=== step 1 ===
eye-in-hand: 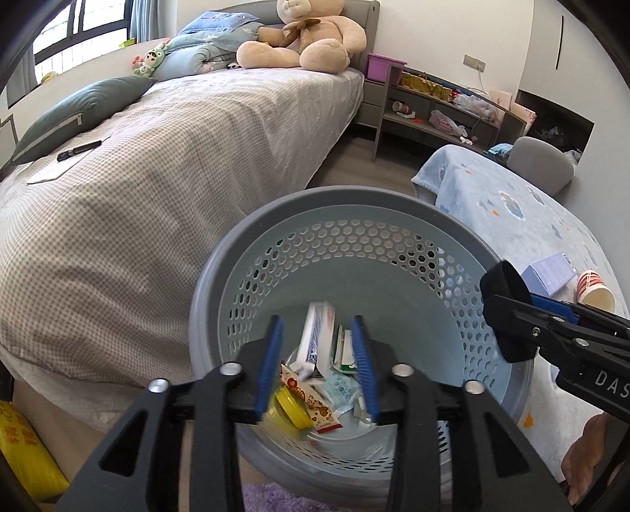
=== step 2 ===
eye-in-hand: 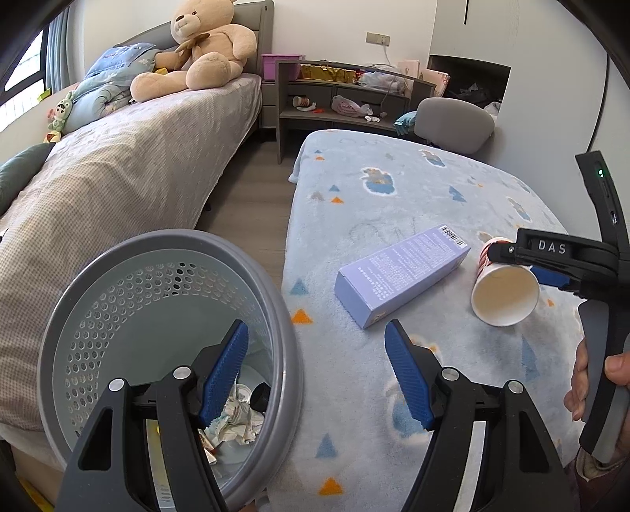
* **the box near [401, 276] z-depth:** 7.4 inches
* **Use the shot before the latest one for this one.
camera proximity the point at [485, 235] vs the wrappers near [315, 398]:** the point at [485, 235]
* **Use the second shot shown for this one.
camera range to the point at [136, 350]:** 9.7 inches
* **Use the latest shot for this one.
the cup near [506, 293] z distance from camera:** 7.1 inches
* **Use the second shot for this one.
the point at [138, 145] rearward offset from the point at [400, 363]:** 12.0 inches
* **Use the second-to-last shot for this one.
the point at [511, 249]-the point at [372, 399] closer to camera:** the point at [372, 399]
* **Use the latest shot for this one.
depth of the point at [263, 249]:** 33.2 inches
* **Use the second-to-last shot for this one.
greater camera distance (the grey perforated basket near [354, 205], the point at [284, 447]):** the grey perforated basket near [354, 205]
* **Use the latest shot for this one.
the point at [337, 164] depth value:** 14.7 inches
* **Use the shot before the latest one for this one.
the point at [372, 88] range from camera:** 46.2 inches
